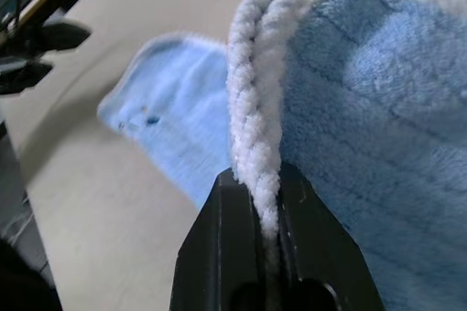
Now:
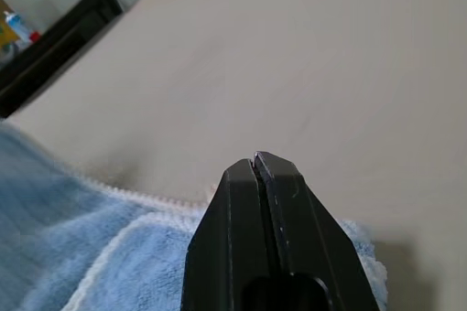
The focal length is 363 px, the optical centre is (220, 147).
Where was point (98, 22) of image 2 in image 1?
out of view
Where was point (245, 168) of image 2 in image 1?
on the gripper
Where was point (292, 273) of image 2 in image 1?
on the gripper
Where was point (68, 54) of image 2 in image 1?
out of view
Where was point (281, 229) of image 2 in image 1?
on the gripper
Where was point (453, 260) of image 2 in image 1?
out of view
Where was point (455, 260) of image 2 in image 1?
out of view
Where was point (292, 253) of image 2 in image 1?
on the gripper
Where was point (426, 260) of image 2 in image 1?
out of view
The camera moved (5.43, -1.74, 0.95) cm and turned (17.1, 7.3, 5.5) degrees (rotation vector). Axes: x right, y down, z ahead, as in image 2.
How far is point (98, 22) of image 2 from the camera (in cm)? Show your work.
Match in image 1: out of view, so can't triangulate
Estimated depth ≈ 85.7 cm
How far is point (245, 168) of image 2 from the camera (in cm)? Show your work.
Match in image 1: it moves with the camera, so can't triangulate
Estimated depth ≈ 8.6 cm
